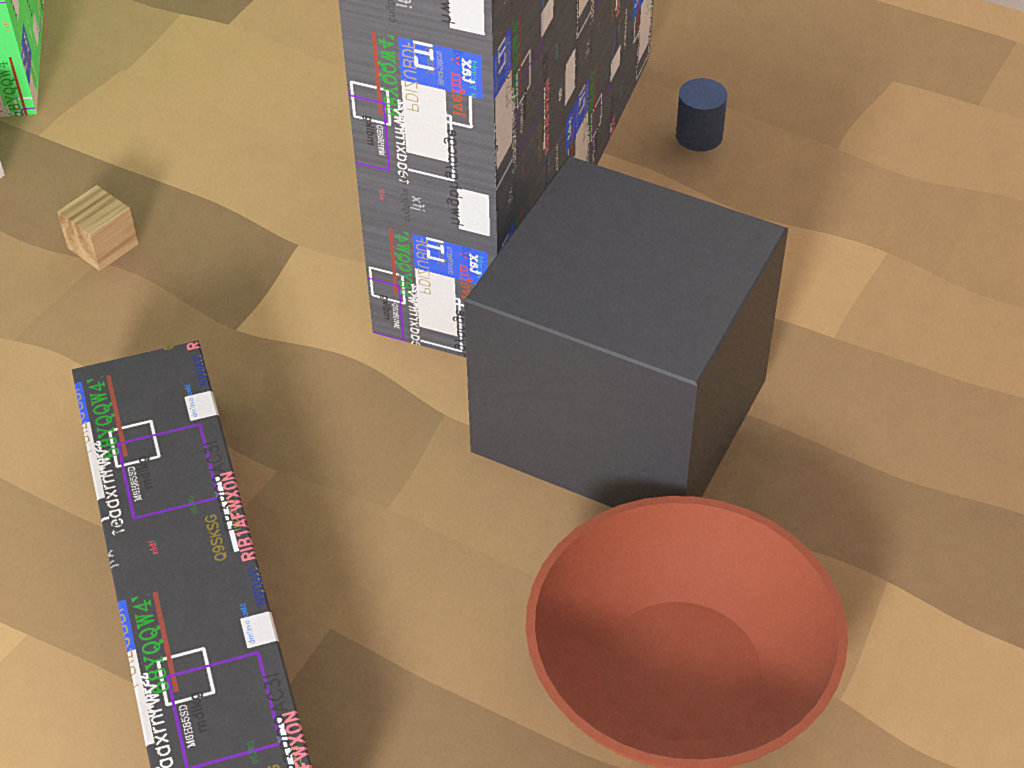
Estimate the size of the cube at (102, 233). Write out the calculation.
Real span ~ 2.9 cm
Opposite edges: (78, 197), (118, 257)
Span in pixels = sqrt((118 - 78)**2 + (257 - 197)**2) = 72 px
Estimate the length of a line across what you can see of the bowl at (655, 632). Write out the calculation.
Real span ~ 10.2 cm
Opposite edges: (526, 632), (846, 632)
Span in pixels = 846 - 526 = 320 px
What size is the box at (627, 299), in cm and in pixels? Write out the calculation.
Real span ~ 11.3 cm
Opposite edges: (565, 488), (665, 187)
Span in pixels = sqrt((665 - 565)**2 + (488 - 187)**2) = 317 px
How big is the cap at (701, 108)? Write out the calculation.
Real span ~ 3.0 cm
Opposite edges: (698, 150), (704, 78)
Span in pixels = sqrt((704 - 698)**2 + (150 - 78)**2) = 72 px
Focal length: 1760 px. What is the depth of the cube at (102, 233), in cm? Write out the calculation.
Depth = focal length * real span / span in pixels = 1760 * 2.9 / 72 = 70.9 cm
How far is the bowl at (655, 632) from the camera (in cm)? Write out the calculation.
Depth = focal length * real span / span in pixels = 1760 * 10.2 / 320 = 56.1 cm
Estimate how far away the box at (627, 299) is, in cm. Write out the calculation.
Depth = focal length * real span / span in pixels = 1760 * 11.3 / 317 = 62.7 cm
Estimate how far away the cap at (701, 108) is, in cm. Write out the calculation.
Depth = focal length * real span / span in pixels = 1760 * 3.0 / 72 = 73.3 cm
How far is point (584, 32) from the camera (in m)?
0.670
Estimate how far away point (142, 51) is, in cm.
80.5
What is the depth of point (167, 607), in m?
0.563
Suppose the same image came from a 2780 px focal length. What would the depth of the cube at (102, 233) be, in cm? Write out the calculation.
Depth = focal length * real span / span in pixels = 2780 * 2.9 / 72 = 112.0 cm
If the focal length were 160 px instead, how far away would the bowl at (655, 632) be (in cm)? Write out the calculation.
Depth = focal length * real span / span in pixels = 160 * 10.2 / 320 = 5.1 cm
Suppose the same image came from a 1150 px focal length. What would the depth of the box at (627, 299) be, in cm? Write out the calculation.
Depth = focal length * real span / span in pixels = 1150 * 11.3 / 317 = 41.0 cm
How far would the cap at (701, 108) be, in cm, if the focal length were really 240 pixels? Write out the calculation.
Depth = focal length * real span / span in pixels = 240 * 3.0 / 72 = 10.0 cm
